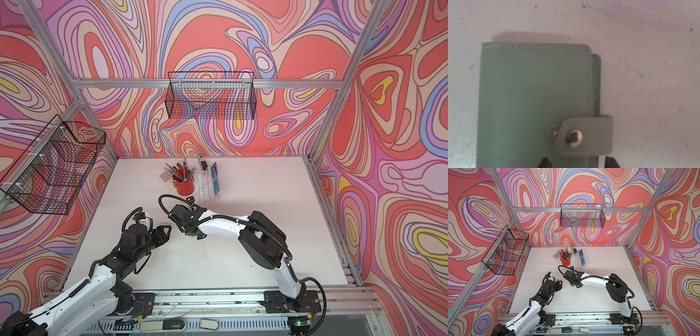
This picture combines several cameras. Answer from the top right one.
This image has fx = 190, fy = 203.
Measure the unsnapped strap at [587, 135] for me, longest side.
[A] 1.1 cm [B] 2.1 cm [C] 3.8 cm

[C] 3.8 cm

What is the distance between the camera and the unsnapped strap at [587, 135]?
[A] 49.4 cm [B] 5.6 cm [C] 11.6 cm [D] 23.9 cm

[C] 11.6 cm

